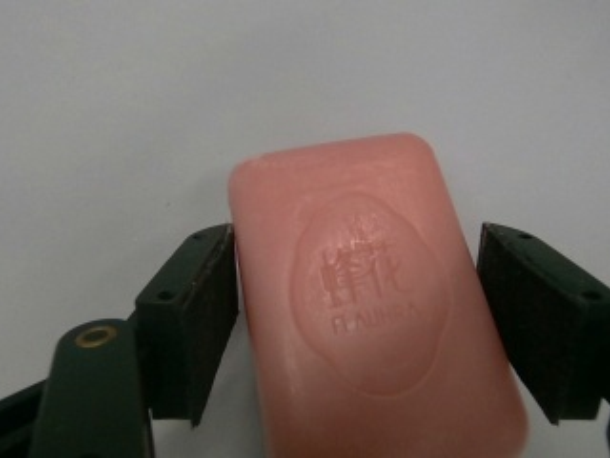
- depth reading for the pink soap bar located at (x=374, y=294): 0.075 m
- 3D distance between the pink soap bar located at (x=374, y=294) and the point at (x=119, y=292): 0.076 m
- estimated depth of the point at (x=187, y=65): 0.144 m
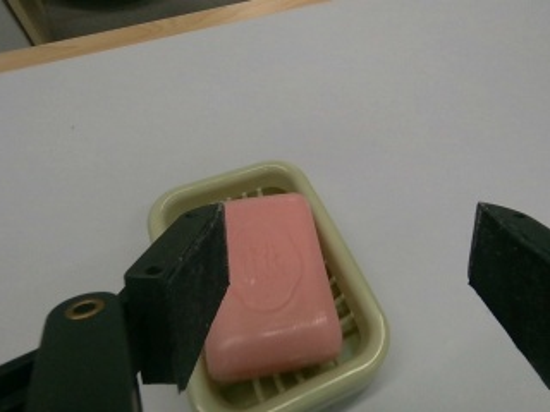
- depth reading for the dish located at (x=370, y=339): 0.153 m
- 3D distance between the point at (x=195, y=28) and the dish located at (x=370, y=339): 0.333 m
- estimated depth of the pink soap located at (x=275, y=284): 0.155 m
